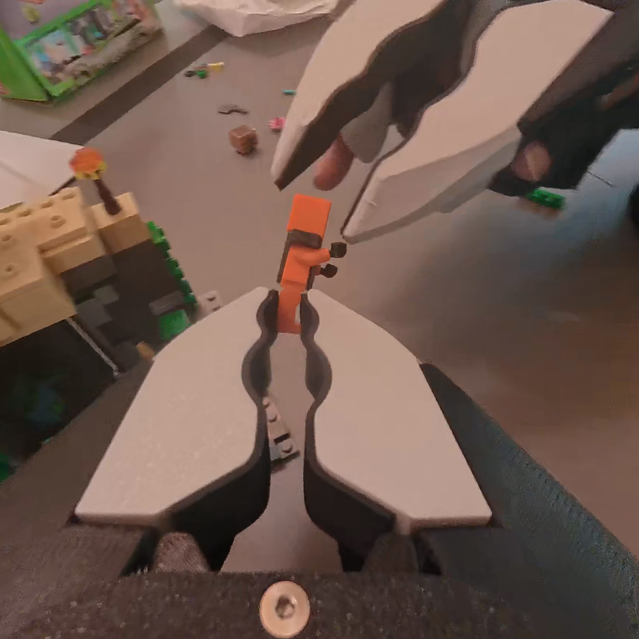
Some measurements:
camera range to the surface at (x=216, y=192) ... 302 mm
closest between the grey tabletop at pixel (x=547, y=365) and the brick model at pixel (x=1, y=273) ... The brick model
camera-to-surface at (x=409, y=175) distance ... 124 mm
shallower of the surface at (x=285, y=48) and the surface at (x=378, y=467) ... The surface at (x=378, y=467)
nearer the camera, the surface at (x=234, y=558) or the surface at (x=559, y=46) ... The surface at (x=559, y=46)
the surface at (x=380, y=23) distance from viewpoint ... 139 mm
